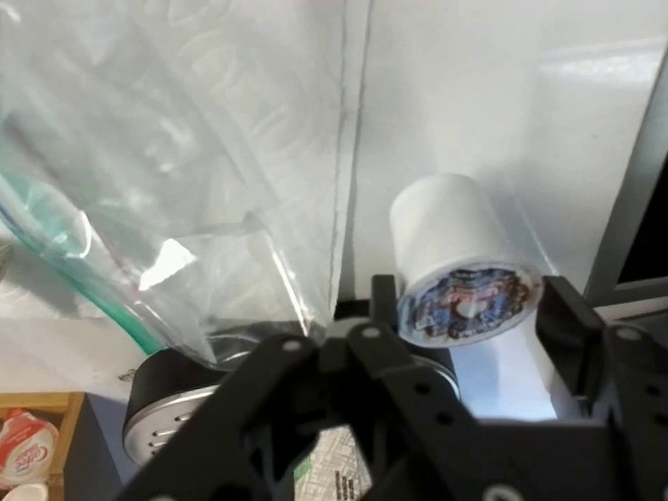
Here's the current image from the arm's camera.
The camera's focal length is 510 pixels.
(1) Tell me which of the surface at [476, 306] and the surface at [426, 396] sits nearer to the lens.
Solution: surface at [426, 396]
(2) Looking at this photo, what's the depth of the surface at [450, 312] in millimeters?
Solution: 156
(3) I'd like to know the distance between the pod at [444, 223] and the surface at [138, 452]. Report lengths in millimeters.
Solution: 235
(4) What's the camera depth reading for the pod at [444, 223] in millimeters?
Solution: 154
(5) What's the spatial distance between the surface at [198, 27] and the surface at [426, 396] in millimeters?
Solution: 140
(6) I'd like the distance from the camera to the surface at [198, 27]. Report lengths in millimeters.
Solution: 170
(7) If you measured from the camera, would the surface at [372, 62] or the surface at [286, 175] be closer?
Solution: surface at [372, 62]
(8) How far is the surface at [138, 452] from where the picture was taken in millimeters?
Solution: 295
